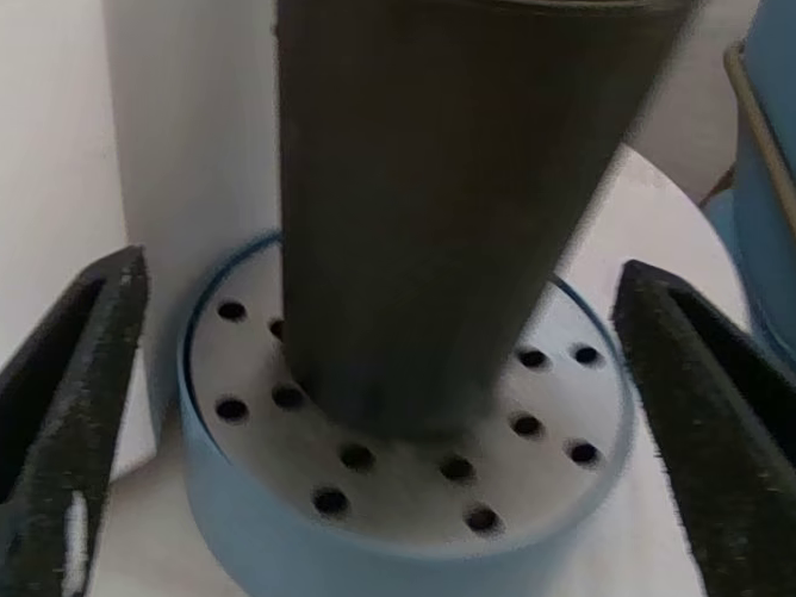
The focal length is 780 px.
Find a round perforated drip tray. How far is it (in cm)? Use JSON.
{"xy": [371, 582], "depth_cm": 18.2}
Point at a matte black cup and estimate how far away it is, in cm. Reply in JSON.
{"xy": [453, 165], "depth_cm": 13.3}
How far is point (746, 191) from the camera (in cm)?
90.7
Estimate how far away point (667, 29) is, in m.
0.119
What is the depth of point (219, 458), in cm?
18.5
